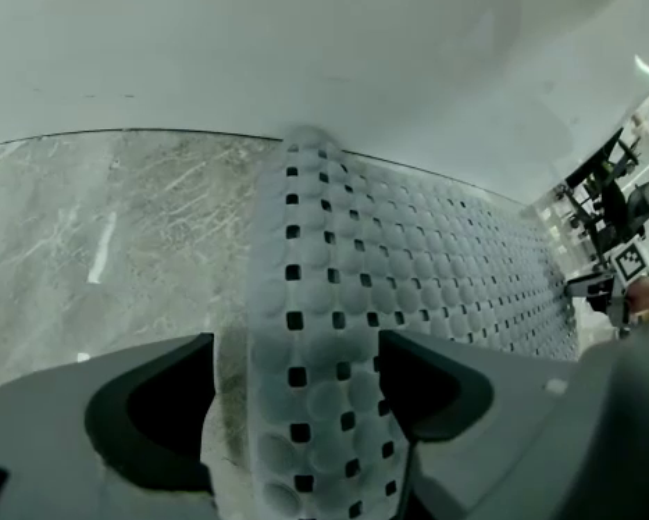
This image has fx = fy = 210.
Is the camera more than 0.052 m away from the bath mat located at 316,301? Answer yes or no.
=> Yes.
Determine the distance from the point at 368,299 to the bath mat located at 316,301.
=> Approximately 0.040 m.
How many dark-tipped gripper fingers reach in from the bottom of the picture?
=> two
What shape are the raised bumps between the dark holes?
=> round
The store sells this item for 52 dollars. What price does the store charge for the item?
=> 52 dollars
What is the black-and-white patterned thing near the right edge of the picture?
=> a square fiducial marker
